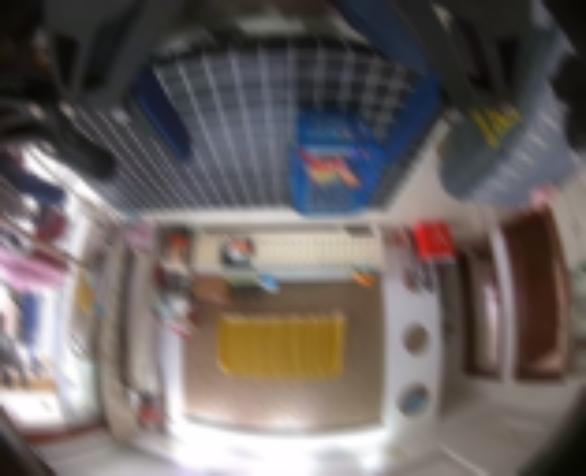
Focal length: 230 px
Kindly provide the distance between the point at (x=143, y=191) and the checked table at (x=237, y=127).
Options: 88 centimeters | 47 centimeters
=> 47 centimeters
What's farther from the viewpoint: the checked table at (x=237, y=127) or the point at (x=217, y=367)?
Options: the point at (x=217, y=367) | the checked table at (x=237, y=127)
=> the point at (x=217, y=367)
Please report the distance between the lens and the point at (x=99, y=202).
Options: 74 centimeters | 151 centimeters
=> 151 centimeters
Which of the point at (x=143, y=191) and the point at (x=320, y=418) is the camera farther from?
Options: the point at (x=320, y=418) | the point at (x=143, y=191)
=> the point at (x=320, y=418)
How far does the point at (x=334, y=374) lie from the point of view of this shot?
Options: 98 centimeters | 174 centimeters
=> 174 centimeters
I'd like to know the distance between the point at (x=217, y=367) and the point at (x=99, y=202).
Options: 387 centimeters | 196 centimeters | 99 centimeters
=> 196 centimeters
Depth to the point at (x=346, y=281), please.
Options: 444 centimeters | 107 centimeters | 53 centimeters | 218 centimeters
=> 218 centimeters
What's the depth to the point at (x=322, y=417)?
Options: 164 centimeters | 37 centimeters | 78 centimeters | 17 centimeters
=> 164 centimeters
